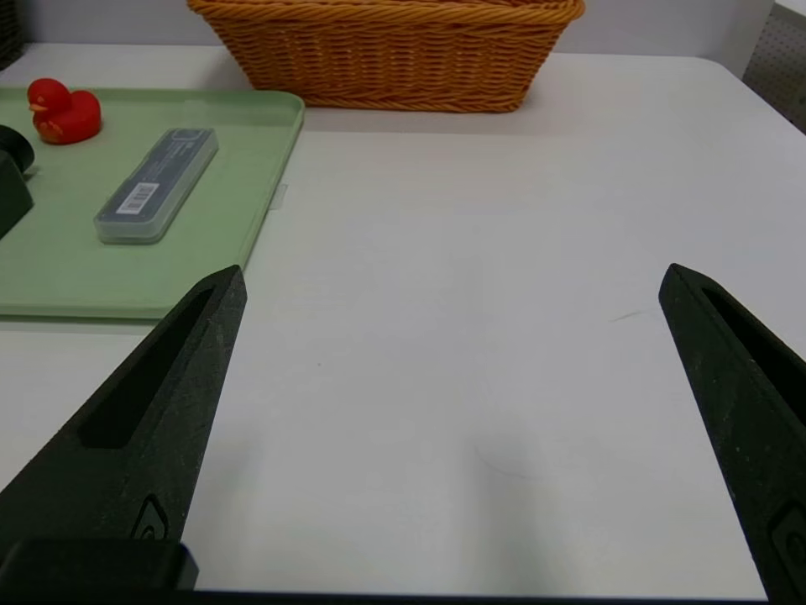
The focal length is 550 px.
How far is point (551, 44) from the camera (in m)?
0.393
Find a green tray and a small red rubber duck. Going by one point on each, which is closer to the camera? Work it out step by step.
Green tray: at (54, 274), depth ≈ 28.0 cm
Small red rubber duck: at (65, 110), depth ≈ 38.2 cm
Depths: 28.0 < 38.2
Closer: green tray
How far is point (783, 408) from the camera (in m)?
0.079
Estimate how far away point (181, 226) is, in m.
0.312
